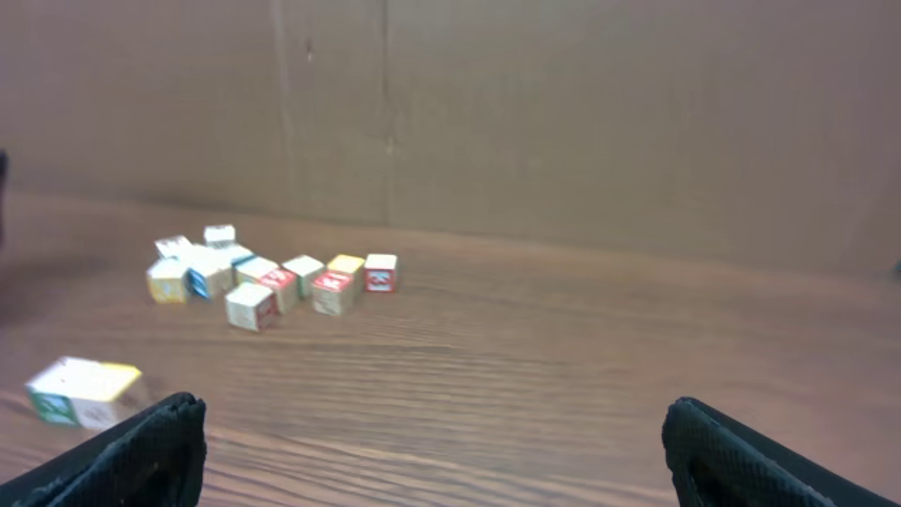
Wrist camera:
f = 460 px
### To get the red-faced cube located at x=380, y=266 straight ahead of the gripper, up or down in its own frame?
Move the gripper down.

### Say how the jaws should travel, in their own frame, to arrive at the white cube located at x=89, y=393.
Move the gripper 23.6 cm to the left, 13.8 cm down and 15.9 cm forward.

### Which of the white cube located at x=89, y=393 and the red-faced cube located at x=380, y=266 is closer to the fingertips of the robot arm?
Go with the white cube.

